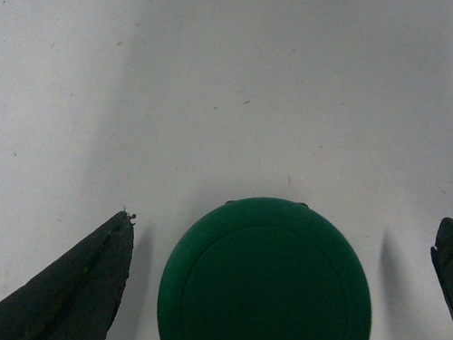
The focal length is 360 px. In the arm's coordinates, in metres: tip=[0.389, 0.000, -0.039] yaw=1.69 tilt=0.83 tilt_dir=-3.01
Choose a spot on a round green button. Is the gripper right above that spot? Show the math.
Round green button: pixel (264, 276)
Where the gripper would land: (280, 225)
Offset right in the picture ≈ -0.005 m
Offset up in the picture ≈ -0.013 m
Picture right, in the arm's axes = (cos(yaw), sin(yaw)) = (cos(1.69), sin(1.69)) = (-0.119, 0.993)
Picture up, in the arm's axes = (-sin(yaw), cos(yaw)) = (-0.993, -0.119)
Move = offset right × picture right + offset up × picture up = -0.005 × (-0.119, 0.993) + (-0.013) × (-0.993, -0.119) = (0.014, -0.003) m
Target = tip + move = (0.389, 0.000) + (0.014, -0.003) = (0.403, -0.003) m
Length of the move = √(0.014² + (-0.003)²) = 0.014 m
Lined up (within 0.02 m)? 0.014 < 0.02, so yes
